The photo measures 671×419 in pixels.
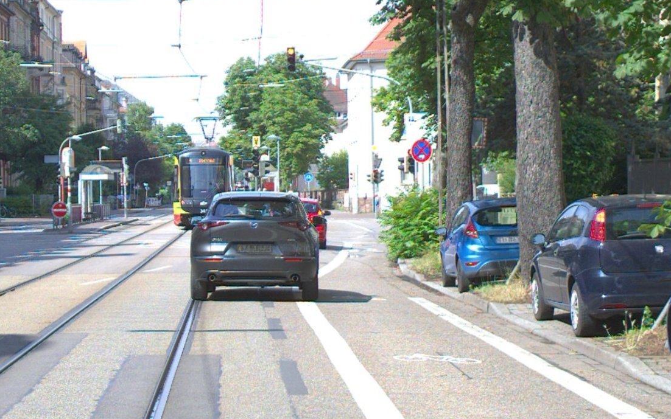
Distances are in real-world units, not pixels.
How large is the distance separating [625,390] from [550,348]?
454 cm

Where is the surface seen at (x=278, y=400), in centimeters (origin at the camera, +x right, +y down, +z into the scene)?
(-41, 138, 1511)

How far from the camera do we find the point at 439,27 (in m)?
48.0

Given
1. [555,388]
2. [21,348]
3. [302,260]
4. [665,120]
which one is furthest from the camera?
[665,120]

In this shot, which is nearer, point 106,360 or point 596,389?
point 596,389

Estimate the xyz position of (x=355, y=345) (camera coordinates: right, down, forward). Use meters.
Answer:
(0.19, 1.34, 20.70)

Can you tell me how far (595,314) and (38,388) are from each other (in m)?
8.16

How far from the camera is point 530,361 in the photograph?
19.6 m

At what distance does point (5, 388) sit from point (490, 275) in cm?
1729

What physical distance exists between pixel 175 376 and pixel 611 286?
6522 mm

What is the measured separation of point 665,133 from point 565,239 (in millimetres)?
31054

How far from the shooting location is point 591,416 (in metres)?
14.6

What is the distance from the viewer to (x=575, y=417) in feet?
47.7

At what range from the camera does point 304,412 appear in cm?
1445

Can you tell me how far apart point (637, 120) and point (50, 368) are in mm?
41843

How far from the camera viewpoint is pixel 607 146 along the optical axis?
169 ft

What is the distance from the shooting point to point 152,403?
1506 centimetres

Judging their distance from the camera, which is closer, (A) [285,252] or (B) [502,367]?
(B) [502,367]

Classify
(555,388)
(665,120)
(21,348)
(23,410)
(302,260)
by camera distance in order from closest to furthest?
(23,410), (555,388), (21,348), (302,260), (665,120)

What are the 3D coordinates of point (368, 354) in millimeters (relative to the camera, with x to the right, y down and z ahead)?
(305, 1352, 19640)

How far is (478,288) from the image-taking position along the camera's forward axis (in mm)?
32890

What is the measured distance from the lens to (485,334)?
2316 centimetres

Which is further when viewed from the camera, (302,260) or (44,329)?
(302,260)
